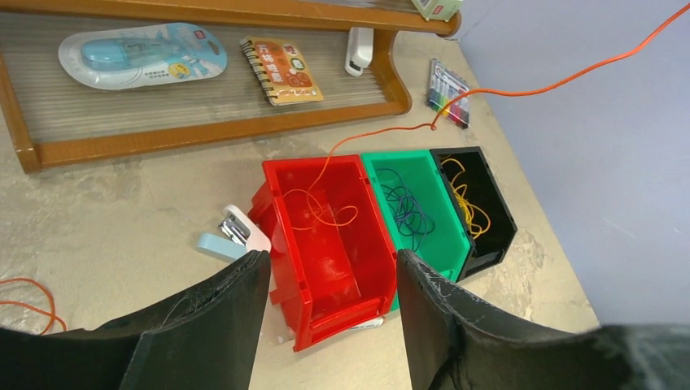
How far forward must the end effector still travel before its fingertips come level with the notebook at (274, 56)? I need it in centimetres.
~37.2 centimetres
The red bin at (331, 260), left or right of the fingertips, and how much? I need it in centimetres.
left by 1.5 centimetres
Looking at the gripper, is the notebook at (274, 56) off to its left or its right?
left
how far away is the red bin at (331, 260) from the camera in this shot
I need it in centimetres.
~42.2 centimetres
